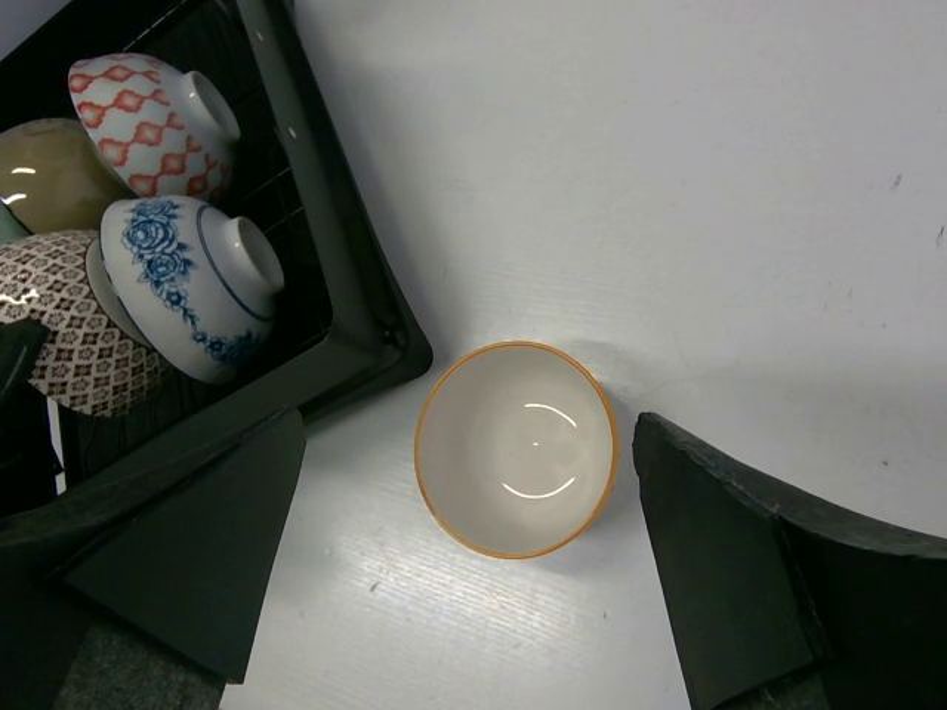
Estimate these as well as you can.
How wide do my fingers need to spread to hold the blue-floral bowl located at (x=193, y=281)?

0.11 meters

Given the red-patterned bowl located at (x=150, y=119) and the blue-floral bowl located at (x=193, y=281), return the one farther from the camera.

the red-patterned bowl

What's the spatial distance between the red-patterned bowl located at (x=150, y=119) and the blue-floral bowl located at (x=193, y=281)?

0.12 meters

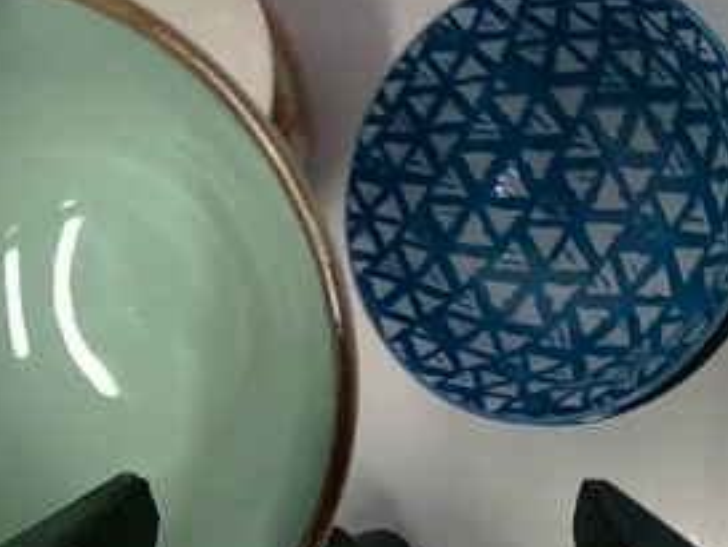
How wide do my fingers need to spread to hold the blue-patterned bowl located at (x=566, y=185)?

0.12 meters

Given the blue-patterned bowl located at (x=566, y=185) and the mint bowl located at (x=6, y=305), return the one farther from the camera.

the blue-patterned bowl

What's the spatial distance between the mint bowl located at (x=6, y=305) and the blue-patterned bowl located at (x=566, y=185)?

0.18 meters

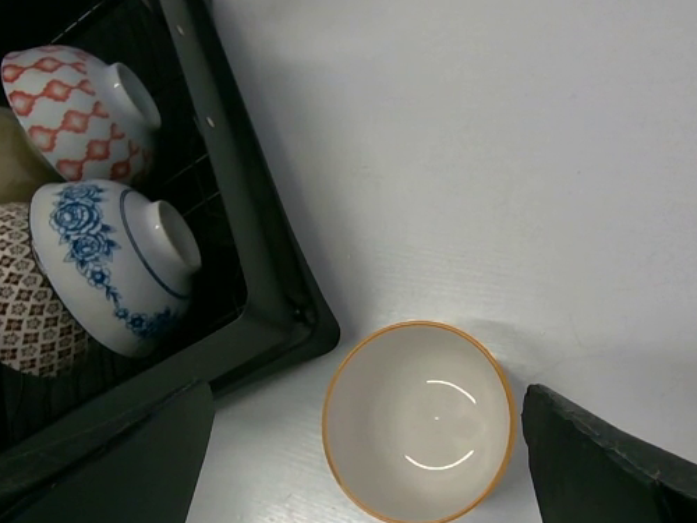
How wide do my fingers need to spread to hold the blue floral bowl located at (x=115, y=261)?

0.10 meters

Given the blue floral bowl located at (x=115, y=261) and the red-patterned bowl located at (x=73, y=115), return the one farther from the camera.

the red-patterned bowl

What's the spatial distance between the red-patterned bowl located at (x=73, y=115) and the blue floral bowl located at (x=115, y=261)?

0.12 meters

